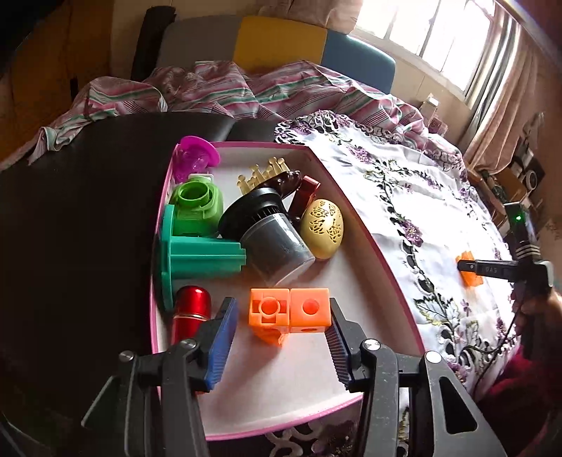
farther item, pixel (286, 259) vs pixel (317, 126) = pixel (317, 126)
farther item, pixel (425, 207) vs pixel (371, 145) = pixel (371, 145)
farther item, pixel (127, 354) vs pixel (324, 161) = pixel (324, 161)
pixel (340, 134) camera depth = 0.447 m
